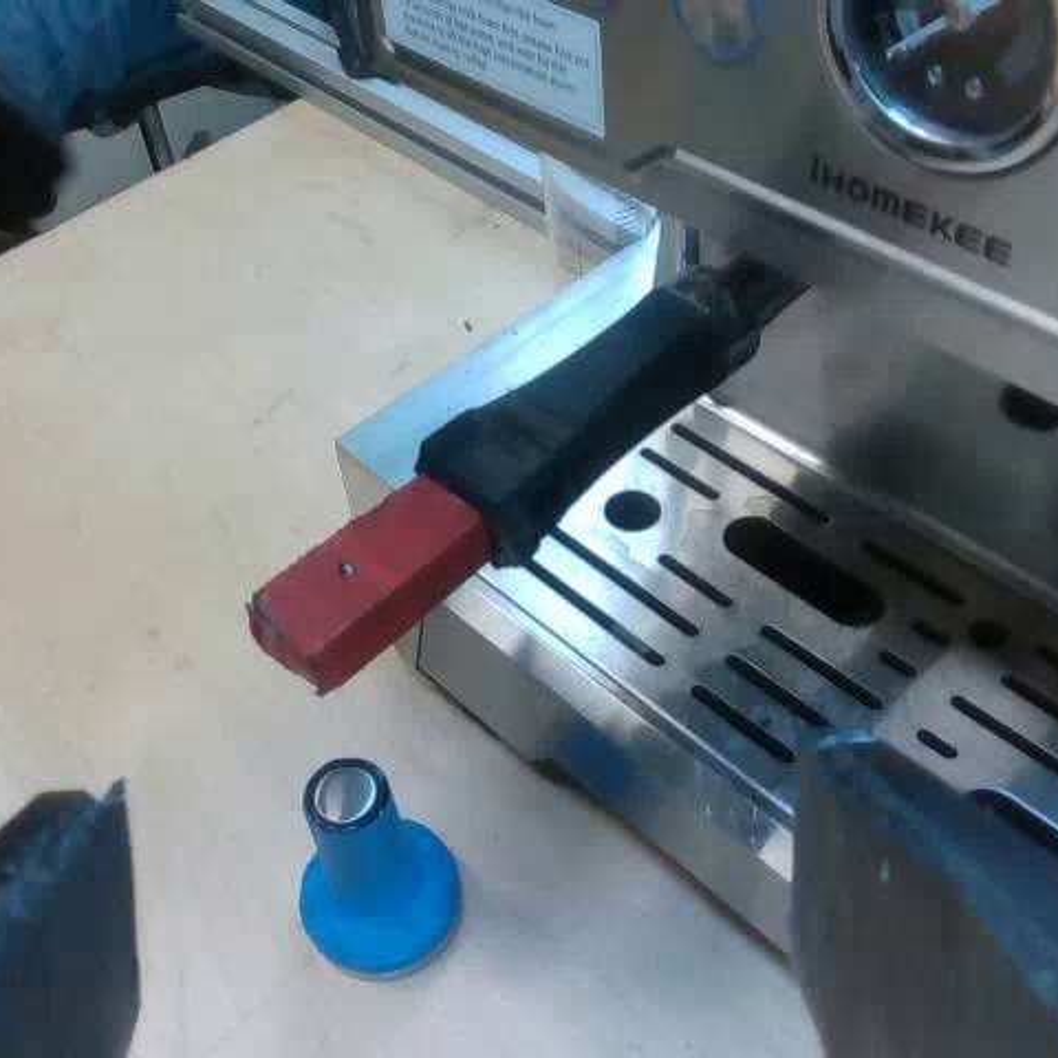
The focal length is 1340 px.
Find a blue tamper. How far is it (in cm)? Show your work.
Position in the image: (369, 876)
Edge pixels: (305, 868), (459, 868)
Apparent size = 459 - 305 = 154 px
Real size ≈ 4.9 cm
Depth = focal length · real size / apparent size = 1340 · 4.9 / 154 = 42.6 cm
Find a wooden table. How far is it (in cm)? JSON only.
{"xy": [38, 508], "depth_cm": 57.0}
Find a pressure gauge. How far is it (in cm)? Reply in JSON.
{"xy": [964, 67], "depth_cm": 20.8}
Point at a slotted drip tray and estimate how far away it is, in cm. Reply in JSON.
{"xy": [765, 640], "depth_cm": 41.2}
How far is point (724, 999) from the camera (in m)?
0.398
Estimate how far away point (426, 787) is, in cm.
45.8
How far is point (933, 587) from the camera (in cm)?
41.8
